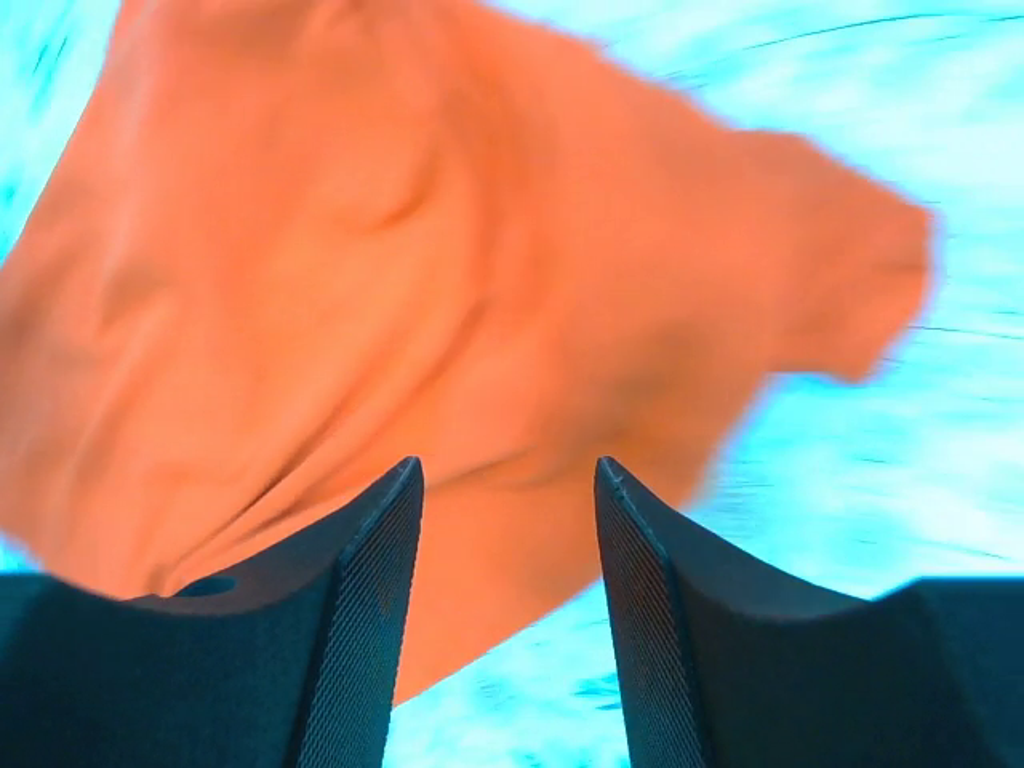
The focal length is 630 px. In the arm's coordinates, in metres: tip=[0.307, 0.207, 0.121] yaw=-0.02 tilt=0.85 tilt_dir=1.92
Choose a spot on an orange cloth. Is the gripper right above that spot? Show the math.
Orange cloth: pixel (340, 239)
Where the gripper would land: (613, 415)
Offset right in the picture ≈ -0.126 m
Offset up in the picture ≈ 0.073 m
Picture right, in the arm's axes = (cos(yaw), sin(yaw)) = (cos(-0.02), sin(-0.02)) = (1.000, -0.020)
Picture up, in the arm's axes = (-sin(yaw), cos(yaw)) = (0.020, 1.000)
Move = offset right · picture right + offset up · picture up = -0.126 · (1.000, -0.020) + 0.073 · (0.020, 1.000) = (-0.125, 0.076) m
New position = tip + move = (0.307, 0.207) + (-0.125, 0.076) = (0.182, 0.283) m
Distance to move = √((-0.125)² + 0.076²) = 0.146 m
Lined up (within 0.02 m)? 0.146 ≥ 0.02, so no
